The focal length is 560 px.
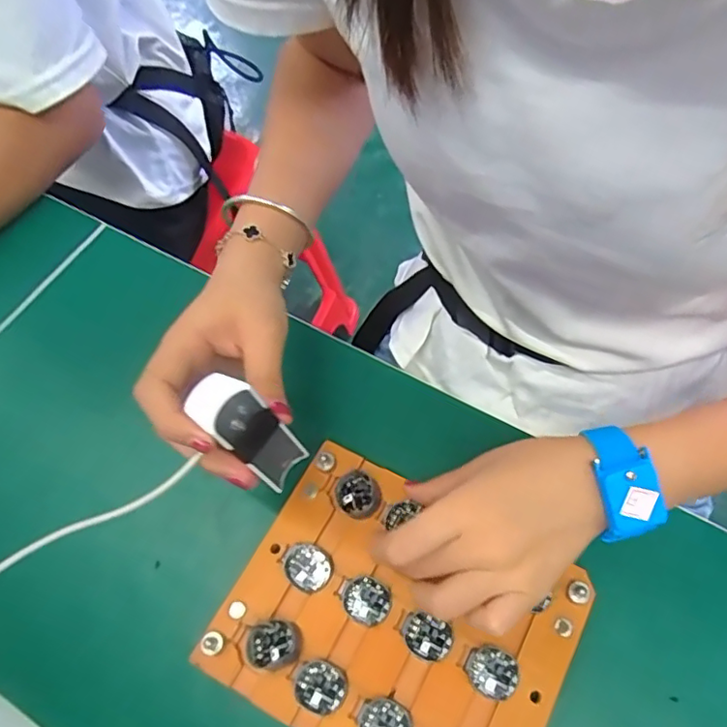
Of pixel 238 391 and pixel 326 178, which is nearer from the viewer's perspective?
pixel 238 391

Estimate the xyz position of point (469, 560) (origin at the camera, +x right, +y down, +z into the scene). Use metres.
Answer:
(0.052, 0.096, 0.263)

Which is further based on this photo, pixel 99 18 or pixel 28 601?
pixel 99 18

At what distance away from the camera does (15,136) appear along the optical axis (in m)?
0.488

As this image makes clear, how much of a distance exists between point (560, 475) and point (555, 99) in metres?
0.167

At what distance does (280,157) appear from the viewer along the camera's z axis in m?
0.375

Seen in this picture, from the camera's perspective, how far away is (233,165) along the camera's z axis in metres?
0.855

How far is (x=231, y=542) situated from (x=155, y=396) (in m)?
0.138

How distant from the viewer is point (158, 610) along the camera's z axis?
1.126 feet

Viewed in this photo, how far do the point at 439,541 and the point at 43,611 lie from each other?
0.233 meters

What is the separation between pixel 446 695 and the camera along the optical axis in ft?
0.954

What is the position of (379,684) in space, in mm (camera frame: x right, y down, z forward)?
(10, 177, 296)

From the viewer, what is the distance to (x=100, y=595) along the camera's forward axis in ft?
1.120

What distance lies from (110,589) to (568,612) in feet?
0.893

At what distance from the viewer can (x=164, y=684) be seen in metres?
0.321

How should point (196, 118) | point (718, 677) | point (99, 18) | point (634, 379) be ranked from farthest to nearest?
1. point (196, 118)
2. point (99, 18)
3. point (634, 379)
4. point (718, 677)

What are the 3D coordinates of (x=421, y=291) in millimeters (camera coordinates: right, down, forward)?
(48, -56, 452)

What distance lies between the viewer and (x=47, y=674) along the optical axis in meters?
0.312

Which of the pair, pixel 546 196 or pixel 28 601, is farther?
pixel 28 601

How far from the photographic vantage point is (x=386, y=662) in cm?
30.1

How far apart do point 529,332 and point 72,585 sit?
12.30 inches

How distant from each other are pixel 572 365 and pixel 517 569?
0.499 feet

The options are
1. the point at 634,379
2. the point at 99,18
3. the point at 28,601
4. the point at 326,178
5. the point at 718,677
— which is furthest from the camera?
the point at 99,18
